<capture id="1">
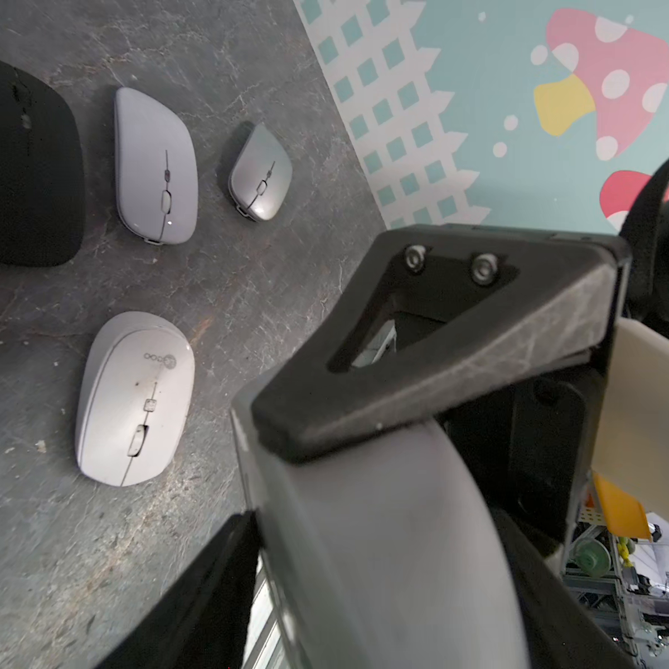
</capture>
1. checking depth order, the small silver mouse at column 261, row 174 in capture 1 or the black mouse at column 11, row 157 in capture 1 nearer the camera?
The black mouse is closer.
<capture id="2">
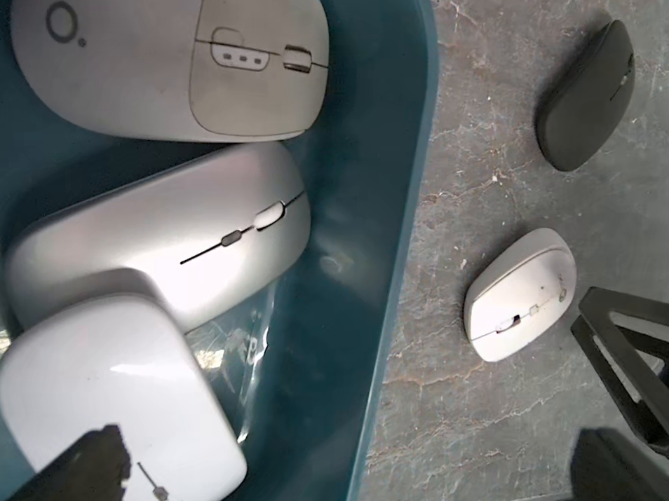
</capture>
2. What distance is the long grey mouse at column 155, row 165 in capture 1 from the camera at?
Maybe 26.6 centimeters.
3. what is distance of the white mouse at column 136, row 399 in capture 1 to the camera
Somewhere near 21.6 centimeters.
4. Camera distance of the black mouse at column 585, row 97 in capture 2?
30.7 centimeters or so.
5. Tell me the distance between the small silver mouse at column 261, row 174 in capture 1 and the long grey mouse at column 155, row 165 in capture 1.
Approximately 11.5 centimeters.
